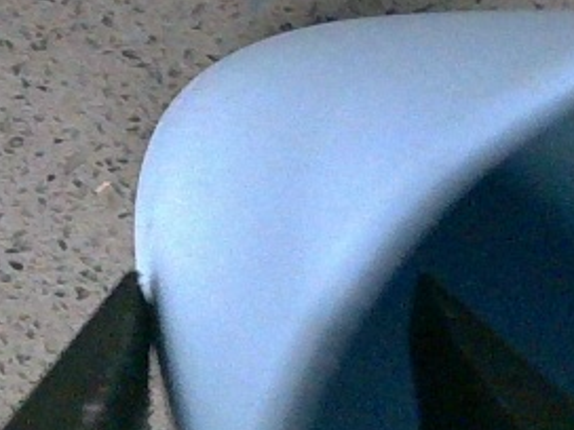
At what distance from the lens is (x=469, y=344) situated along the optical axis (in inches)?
3.46

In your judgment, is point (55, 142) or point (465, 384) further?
point (55, 142)

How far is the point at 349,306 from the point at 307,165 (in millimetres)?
18

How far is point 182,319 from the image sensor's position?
8.7 centimetres

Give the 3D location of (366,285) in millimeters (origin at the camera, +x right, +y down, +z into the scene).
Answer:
(6, 5, 66)

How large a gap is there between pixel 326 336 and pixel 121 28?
0.398 feet

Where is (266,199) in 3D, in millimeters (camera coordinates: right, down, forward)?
(-2, -2, 83)

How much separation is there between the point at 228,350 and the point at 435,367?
0.027 m

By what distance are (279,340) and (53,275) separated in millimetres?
118

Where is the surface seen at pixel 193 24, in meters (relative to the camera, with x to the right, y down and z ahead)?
(-0.020, -0.040, 0.172)

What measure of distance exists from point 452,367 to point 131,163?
102 mm

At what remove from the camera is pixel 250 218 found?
8.4cm

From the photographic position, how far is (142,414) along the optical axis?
0.093 metres

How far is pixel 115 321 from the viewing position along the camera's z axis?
0.289 feet

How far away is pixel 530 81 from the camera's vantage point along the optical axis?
6.9cm

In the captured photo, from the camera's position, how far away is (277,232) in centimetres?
7.7

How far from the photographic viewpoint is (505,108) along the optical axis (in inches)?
2.66

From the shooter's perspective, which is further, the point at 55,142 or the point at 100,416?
the point at 55,142

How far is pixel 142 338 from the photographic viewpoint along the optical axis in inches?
3.52
